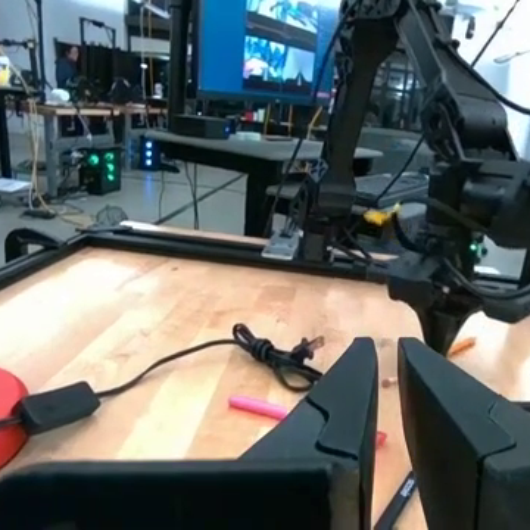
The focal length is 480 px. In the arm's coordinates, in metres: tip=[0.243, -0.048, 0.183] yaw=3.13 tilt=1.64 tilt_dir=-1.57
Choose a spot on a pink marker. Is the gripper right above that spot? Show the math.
Pink marker: at (253, 405)
Where the gripper would land: below the picture
Gap right in the picture ~ -0.057 m
Gap up in the picture ~ 0.267 m
Picture right, in the arm's axes = (cos(yaw), sin(yaw)) = (cos(3.13), sin(3.13)) = (-1.000, 0.012)
Picture up, in the arm's axes = (-sin(yaw), cos(yaw)) = (-0.012, -1.000)
Move = gap right * picture right + gap up * picture up = -0.057 * (-1.000, 0.012) + 0.267 * (-0.012, -1.000) = (0.054, -0.268) m
Goal = tip + move = (0.243, -0.048) + (0.054, -0.268) = (0.297, -0.316) m
Length of the move = sqrt(0.054**2 + (-0.268)**2) = 0.273 m
Lined up (within 0.02 m)? 0.273 >= 0.02, so no
